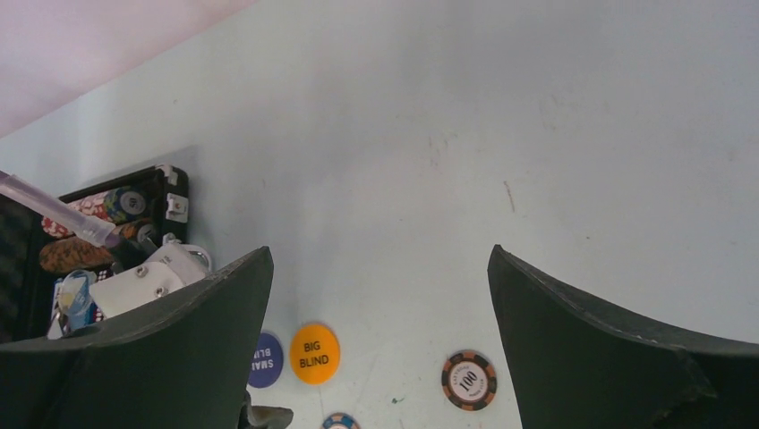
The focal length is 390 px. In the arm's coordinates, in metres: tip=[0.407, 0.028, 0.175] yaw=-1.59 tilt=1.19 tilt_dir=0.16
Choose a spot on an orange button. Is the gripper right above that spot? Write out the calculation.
Orange button: at (314, 348)
Where the gripper would land: (467, 287)
Gap right in the picture ≈ -0.132 m
Gap up in the picture ≈ -0.048 m
Picture right, in the arm's axes = (cos(yaw), sin(yaw)) = (cos(-1.59), sin(-1.59)) = (-0.019, -1.000)
Picture up, in the arm's axes = (-sin(yaw), cos(yaw)) = (1.000, -0.019)
Move = gap right · picture right + gap up · picture up = -0.132 · (-0.019, -1.000) + (-0.048) · (1.000, -0.019) = (-0.045, 0.133) m
Target = tip + move = (0.407, 0.028) + (-0.045, 0.133) = (0.362, 0.161) m
Distance to move = √((-0.045)² + 0.133²) = 0.140 m
Lined up (within 0.02 m)? 0.140 ≥ 0.02, so no
